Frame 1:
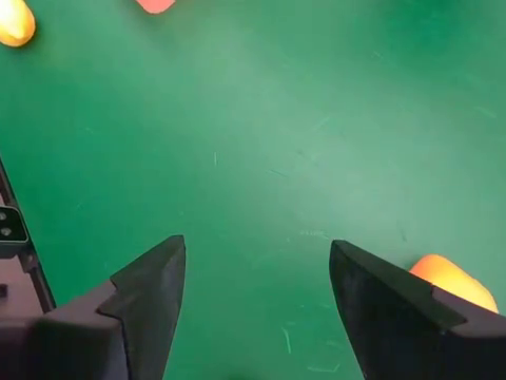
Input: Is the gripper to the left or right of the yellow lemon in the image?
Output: right
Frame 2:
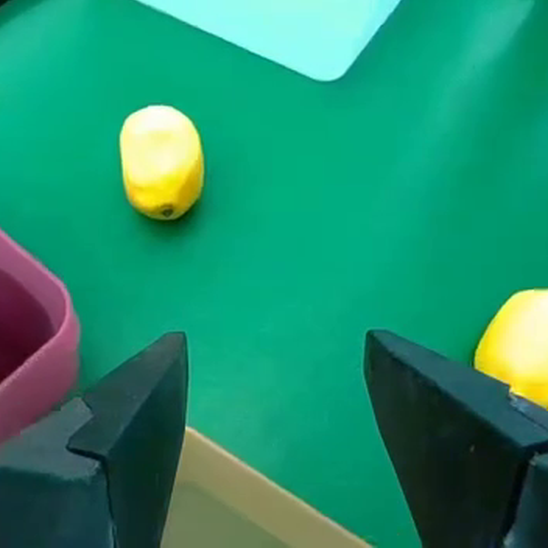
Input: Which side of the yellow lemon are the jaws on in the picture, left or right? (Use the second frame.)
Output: left
